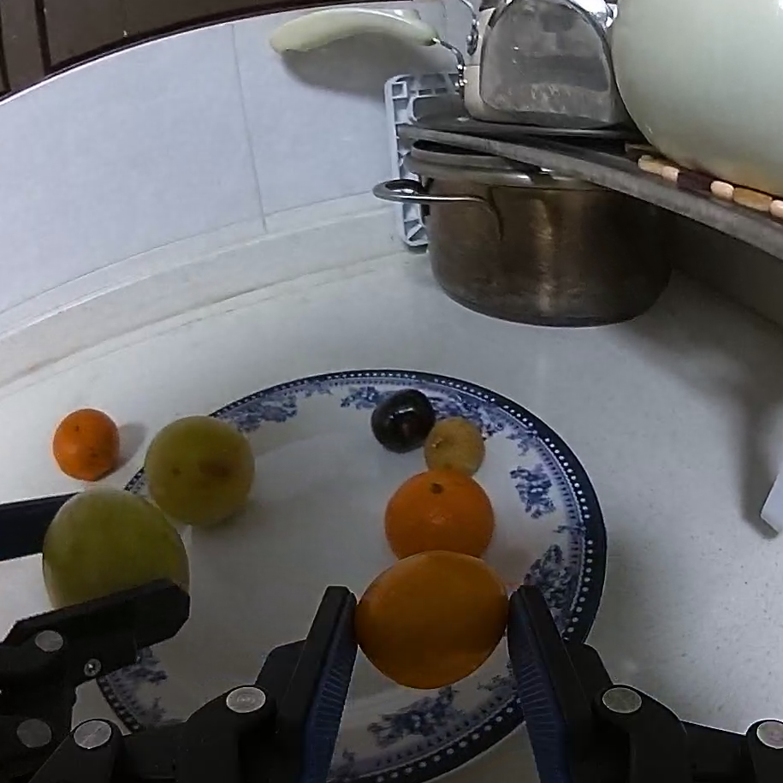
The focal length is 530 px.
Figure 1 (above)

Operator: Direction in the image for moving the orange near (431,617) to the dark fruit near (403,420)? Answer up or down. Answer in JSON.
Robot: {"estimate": "up"}
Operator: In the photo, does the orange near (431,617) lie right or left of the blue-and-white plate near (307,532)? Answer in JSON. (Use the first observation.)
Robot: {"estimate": "right"}
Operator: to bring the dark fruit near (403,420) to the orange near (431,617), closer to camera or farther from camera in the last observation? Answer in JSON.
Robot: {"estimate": "closer"}
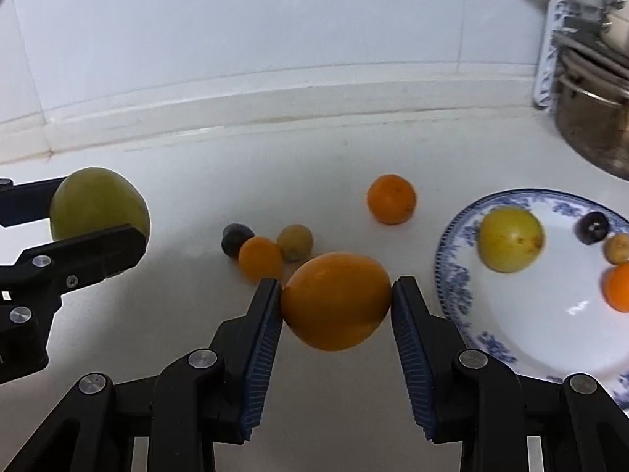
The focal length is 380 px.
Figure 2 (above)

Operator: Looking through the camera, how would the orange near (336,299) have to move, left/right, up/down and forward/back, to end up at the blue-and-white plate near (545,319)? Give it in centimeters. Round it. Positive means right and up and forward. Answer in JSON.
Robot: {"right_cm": 14, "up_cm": -6, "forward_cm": 12}
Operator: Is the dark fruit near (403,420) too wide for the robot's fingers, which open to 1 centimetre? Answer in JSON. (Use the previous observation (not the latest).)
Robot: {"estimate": true}
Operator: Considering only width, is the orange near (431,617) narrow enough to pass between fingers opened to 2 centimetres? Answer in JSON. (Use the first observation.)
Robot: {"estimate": false}
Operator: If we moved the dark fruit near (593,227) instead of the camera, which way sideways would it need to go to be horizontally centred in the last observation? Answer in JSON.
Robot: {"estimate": "left"}
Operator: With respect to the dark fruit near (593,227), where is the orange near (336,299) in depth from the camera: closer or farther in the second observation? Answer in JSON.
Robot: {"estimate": "closer"}
